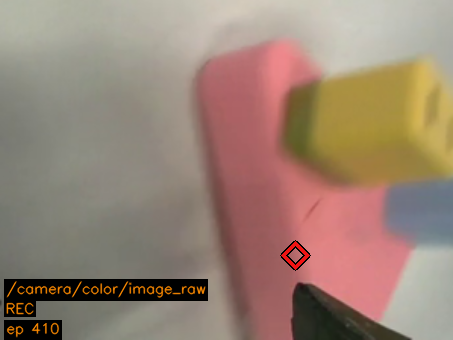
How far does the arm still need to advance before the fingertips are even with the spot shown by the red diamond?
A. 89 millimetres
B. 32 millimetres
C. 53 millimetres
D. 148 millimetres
B. 32 millimetres
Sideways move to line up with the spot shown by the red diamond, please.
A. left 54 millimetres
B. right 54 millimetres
B. right 54 millimetres
